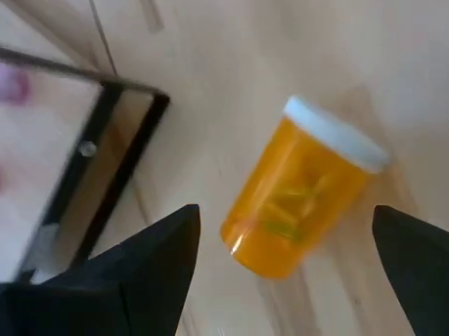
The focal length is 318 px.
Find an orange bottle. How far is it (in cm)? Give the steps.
Pixel: (300, 201)
Edge pixels: (253, 171), (339, 216)
Span in the image = √((339 − 253)² + (216 − 171)²) = 97 px
True span ≈ 4.0 cm
Depth = focal length × true span ÷ span in the image = 318 × 4.0 ÷ 97 = 13.1 cm
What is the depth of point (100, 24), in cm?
20.5
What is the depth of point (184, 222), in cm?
9.0
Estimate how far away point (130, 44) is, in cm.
19.6
